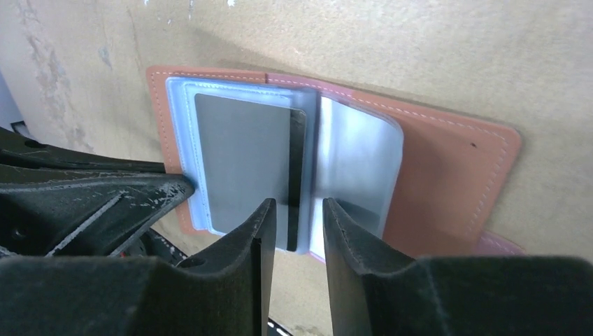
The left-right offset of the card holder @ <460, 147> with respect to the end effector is 5.8 centimeters to the right.
